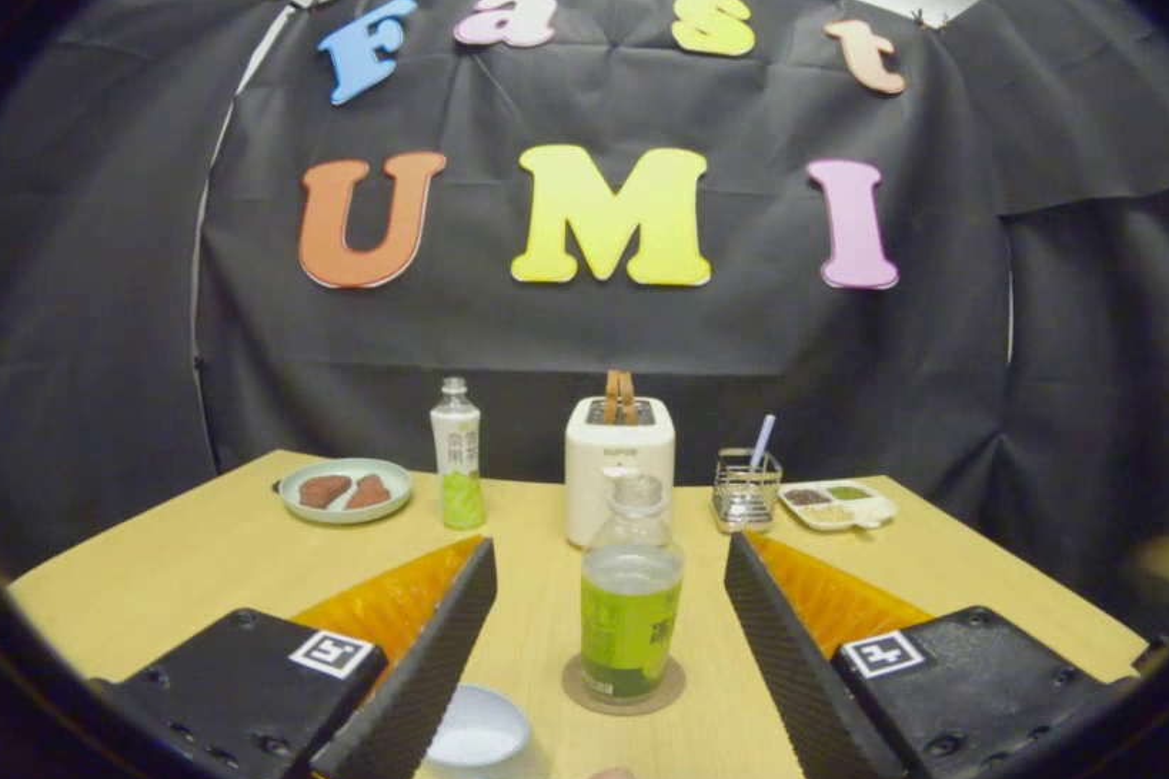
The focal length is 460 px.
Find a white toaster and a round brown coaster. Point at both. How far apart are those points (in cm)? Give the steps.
White toaster: pixel (613, 448), depth ≈ 49.7 cm
Round brown coaster: pixel (670, 688), depth ≈ 27.4 cm
Difference across the image ≈ 19.8 cm
Depth difference = 49.7 - 27.4 = 22.3 cm
Distance = sqrt(difference across the image^2 + depth difference^2) = sqrt(19.8^2 + 22.3^2) = 29.8 cm
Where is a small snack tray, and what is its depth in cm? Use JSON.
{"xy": [835, 502], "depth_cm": 61.1}
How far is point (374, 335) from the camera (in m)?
0.76
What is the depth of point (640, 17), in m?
0.73
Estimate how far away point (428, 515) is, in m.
0.57
